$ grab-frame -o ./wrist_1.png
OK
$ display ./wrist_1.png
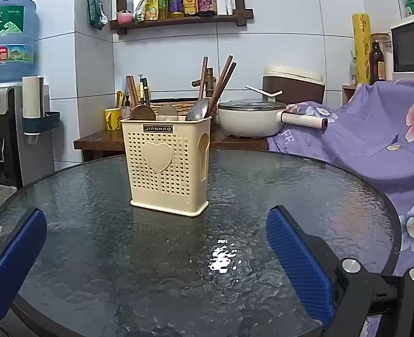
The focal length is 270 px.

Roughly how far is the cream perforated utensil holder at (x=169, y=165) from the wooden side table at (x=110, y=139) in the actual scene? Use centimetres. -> 75.2
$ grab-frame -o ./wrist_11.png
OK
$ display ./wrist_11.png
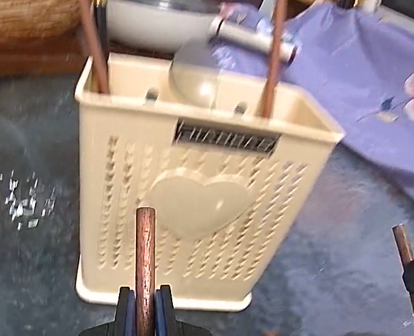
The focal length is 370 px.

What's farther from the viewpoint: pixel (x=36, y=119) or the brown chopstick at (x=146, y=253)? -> pixel (x=36, y=119)
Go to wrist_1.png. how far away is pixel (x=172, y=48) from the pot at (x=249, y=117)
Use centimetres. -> 67.8
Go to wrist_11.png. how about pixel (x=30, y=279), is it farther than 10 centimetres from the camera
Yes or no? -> yes
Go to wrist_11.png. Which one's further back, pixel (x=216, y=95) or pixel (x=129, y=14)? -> pixel (x=129, y=14)
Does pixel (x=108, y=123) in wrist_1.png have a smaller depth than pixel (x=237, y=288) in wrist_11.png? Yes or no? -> no
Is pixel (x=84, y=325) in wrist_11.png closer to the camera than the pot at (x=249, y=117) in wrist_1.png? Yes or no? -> yes
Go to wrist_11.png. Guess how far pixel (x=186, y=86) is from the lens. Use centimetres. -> 21.9
